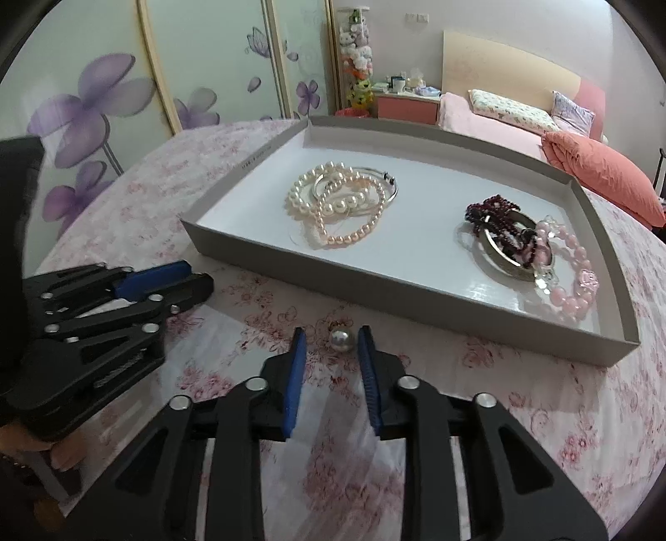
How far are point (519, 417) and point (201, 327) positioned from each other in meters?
0.190

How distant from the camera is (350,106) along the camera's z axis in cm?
180.4

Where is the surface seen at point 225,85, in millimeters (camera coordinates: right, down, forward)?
(-494, -849, 882)

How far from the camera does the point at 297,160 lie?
10.19 inches

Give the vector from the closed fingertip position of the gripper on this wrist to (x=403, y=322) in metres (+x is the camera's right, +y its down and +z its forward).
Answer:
(0.038, -0.008, 0.005)

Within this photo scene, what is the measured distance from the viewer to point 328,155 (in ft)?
0.853

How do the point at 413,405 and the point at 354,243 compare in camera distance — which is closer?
the point at 413,405

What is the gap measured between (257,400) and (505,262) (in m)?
0.161

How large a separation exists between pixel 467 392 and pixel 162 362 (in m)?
0.146

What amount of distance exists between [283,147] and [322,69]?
1904 mm

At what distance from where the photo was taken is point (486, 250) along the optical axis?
0.505 feet

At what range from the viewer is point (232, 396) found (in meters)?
0.069

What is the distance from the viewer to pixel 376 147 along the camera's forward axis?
0.258 meters

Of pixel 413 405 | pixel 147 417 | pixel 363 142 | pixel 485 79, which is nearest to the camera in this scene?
pixel 413 405

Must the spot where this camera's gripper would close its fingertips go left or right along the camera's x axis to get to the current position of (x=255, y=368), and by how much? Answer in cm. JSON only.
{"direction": "left", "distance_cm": 4.2}

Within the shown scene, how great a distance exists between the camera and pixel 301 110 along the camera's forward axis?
1484mm

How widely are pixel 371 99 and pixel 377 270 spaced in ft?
6.588

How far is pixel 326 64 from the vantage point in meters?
1.553

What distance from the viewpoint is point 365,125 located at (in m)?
0.255

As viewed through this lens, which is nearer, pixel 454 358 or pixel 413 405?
pixel 413 405

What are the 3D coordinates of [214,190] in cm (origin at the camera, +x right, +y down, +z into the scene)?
(-9.4, -6.3, 18.3)

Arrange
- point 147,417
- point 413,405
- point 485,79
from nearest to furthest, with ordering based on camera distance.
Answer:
point 413,405
point 147,417
point 485,79

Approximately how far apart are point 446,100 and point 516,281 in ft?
6.060

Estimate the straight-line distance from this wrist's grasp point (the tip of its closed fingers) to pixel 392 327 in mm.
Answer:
32

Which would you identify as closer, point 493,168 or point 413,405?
point 413,405

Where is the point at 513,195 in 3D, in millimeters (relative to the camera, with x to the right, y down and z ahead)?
(179, -73, 200)

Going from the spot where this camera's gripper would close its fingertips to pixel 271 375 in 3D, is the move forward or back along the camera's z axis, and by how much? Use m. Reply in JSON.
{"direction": "back", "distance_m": 0.045}
